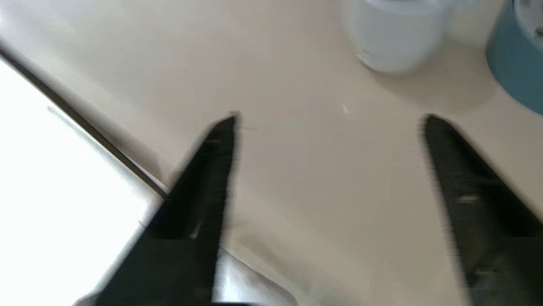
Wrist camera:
Query: Estimate the camera's range to the cup seen at <399, 13>.
Result: 219 millimetres.
Query: What distance is there between the cup seen at <399, 13> and point <245, 221>?
Result: 164 millimetres.
Query: If you stretched a string from point <314, 43> straight to point <398, 77>, how long would it be?
Result: 79 millimetres.
Query: From where this photo was taken, how far away is point <398, 77>?
Result: 279 millimetres.
Query: Depth of point <330, 173> from the viewer?
Result: 252 millimetres.
Query: How far apart, point to point, are point <89, 100> and point <186, 9>?
Result: 127 millimetres.
